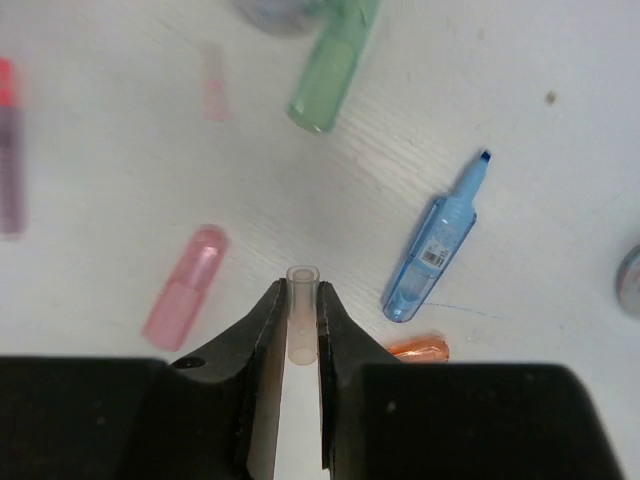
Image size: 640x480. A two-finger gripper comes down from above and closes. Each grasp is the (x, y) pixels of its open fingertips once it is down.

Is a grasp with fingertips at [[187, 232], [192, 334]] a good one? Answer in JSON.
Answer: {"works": false, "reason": "slips"}

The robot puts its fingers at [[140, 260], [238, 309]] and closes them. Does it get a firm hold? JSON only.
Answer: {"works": true}

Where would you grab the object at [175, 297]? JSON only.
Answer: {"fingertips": [[154, 271], [221, 304]]}

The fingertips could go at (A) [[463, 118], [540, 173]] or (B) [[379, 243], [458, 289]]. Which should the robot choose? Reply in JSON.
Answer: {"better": "B", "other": "misses"}

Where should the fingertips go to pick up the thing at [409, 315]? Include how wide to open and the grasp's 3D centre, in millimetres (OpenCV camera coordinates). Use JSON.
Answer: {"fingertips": [[401, 222], [469, 254]], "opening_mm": 49, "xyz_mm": [72, -4, 244]}

